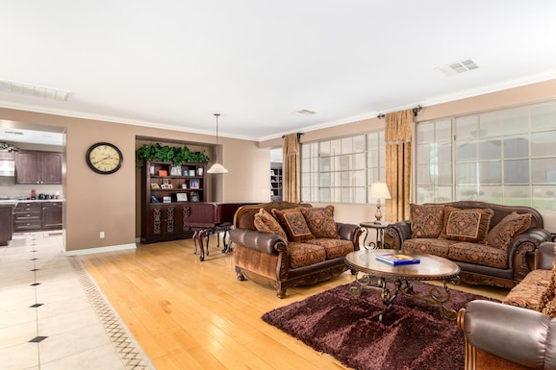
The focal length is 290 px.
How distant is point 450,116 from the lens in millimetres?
4528

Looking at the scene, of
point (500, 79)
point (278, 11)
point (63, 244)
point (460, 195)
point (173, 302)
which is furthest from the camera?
point (63, 244)

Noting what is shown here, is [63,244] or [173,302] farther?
[63,244]

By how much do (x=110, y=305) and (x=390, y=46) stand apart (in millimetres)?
3871

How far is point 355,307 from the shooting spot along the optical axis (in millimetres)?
2801

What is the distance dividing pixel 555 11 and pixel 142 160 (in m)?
6.64

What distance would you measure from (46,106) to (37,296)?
3229mm

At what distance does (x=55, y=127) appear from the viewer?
16.8 ft

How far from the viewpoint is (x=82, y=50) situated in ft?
9.56

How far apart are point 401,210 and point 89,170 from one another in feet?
18.5

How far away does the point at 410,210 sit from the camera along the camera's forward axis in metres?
4.50

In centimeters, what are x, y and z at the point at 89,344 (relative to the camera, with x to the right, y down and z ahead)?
(-145, 123, 219)

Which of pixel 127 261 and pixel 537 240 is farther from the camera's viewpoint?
pixel 127 261

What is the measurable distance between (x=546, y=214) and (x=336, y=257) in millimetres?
2685

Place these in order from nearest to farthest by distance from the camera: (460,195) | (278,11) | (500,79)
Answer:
(278,11) < (500,79) < (460,195)

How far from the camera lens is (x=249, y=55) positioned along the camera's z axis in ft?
10.1

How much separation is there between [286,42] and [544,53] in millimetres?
2723

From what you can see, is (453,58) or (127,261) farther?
(127,261)

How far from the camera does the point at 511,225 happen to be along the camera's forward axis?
346cm

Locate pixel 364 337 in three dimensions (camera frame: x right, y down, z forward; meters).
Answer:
(0.67, 1.19, 2.23)

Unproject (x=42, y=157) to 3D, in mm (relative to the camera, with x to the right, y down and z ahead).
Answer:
(-6875, -809, 8398)

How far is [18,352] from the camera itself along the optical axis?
2070 millimetres

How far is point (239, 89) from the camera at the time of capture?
4.17 m
